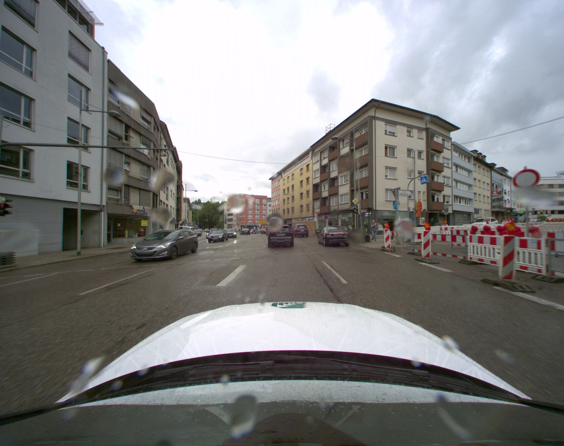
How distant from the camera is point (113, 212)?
18.6m

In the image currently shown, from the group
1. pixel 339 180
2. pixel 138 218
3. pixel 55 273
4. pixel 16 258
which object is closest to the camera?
pixel 55 273

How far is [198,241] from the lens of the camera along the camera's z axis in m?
13.8

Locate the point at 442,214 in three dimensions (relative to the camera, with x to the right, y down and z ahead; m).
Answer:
(24.57, -1.11, 33.16)

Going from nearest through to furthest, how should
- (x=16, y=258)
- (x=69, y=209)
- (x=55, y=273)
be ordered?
(x=55, y=273) < (x=16, y=258) < (x=69, y=209)

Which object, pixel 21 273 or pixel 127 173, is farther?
pixel 127 173

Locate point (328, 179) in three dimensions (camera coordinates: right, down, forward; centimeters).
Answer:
(738, -725, 3710)

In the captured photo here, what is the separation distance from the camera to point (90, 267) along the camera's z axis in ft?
28.0

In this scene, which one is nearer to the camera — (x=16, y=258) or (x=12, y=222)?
(x=16, y=258)

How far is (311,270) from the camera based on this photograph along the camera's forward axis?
22.7 ft

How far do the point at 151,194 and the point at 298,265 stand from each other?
23283 mm

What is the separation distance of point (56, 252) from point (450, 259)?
2235 centimetres

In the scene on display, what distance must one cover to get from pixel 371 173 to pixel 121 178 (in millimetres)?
27313

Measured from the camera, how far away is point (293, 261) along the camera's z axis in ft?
29.1

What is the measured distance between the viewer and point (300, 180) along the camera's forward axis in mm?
48129

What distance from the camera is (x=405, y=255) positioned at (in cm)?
934

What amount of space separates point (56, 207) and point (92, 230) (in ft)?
12.5

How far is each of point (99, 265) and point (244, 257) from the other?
6165 millimetres

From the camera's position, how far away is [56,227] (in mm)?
14063

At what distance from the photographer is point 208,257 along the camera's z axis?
1057cm

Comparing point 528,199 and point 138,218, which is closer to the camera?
point 138,218

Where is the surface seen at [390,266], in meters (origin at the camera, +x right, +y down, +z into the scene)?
(3.55, 1.49, 7.16)

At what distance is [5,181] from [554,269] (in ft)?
77.9
